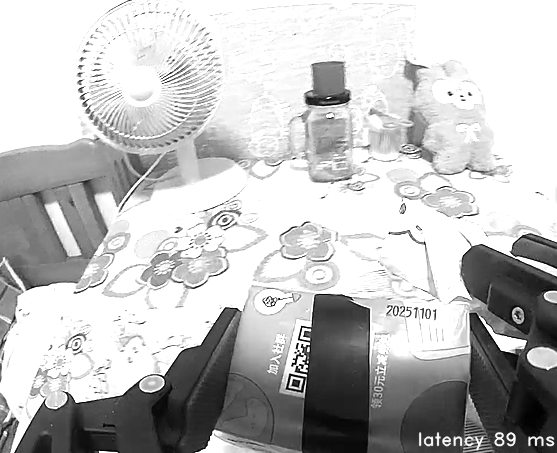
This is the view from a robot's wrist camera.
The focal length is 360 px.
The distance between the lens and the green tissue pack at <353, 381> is 9cm.
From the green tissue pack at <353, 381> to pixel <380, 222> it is 39cm.
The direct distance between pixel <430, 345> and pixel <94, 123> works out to 49cm.
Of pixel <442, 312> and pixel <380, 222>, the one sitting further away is pixel <380, 222>.
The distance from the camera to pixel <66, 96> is 61cm.
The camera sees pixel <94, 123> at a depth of 44cm.
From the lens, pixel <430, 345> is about 9cm away.
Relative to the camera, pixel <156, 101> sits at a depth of 41cm.
